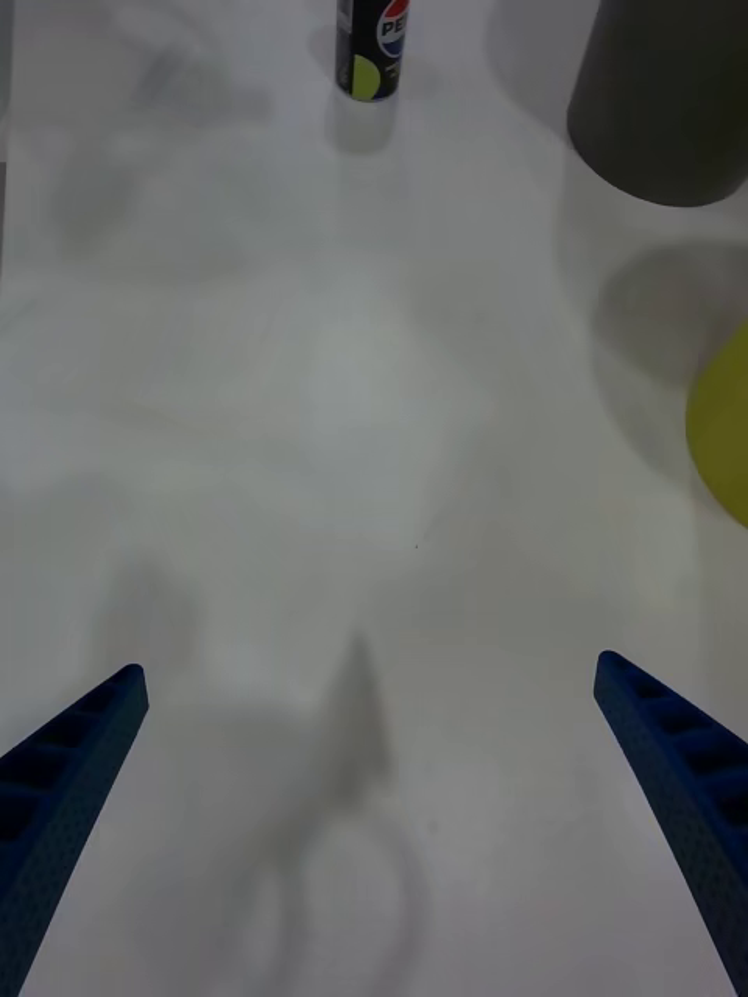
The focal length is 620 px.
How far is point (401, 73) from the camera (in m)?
0.499
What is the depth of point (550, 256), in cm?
44.9
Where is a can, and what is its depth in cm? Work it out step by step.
Location: (370, 42)
Edges: (337, 49), (403, 51)
Size in pixels = √((403 - 337)² + (51 - 49)²) = 66 px
Real size ≈ 4.9 cm
Distance = focal length × real size / size in pixels = 620 × 4.9 / 66 = 46.0 cm
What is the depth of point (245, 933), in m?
0.267
